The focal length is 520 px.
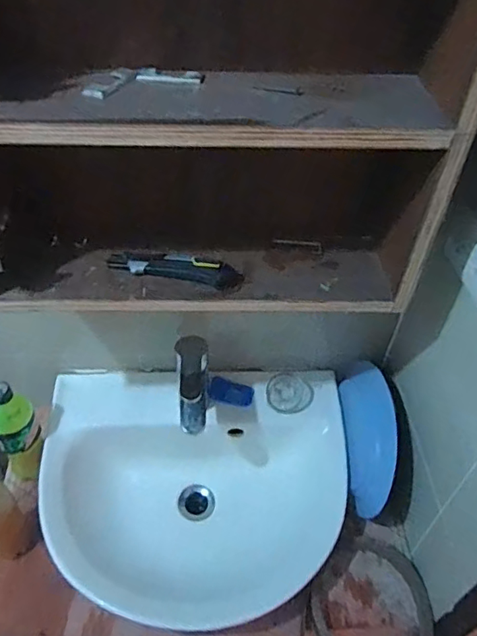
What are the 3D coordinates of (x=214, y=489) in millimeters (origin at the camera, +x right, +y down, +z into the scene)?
(-42, 291, 883)

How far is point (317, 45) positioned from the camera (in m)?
0.53

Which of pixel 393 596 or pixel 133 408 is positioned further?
pixel 133 408

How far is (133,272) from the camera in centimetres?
61.5

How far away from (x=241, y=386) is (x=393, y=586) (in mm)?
368

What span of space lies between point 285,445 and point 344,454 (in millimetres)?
103

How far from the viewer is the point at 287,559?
0.76 metres

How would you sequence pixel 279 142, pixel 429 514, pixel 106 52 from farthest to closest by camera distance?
pixel 429 514 > pixel 106 52 > pixel 279 142

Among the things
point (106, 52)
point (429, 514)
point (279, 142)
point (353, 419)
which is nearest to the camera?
point (279, 142)

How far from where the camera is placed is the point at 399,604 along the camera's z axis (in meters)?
0.75

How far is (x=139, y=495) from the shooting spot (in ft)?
2.88

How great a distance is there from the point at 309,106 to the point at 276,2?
11.6 centimetres

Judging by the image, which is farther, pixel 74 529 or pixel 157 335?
pixel 157 335

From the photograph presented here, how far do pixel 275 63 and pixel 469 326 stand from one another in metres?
0.38

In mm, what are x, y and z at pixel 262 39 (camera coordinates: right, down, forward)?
(25, -283, 524)

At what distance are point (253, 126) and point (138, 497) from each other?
2.156ft

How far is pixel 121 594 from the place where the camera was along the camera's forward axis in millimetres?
717

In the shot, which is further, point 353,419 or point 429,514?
point 353,419

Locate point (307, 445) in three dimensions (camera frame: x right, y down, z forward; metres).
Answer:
(0.114, 0.210, 0.861)

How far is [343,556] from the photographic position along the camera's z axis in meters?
0.78

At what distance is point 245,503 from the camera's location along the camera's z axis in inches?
34.30

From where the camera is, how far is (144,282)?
0.61m

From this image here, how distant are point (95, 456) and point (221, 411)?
0.712ft
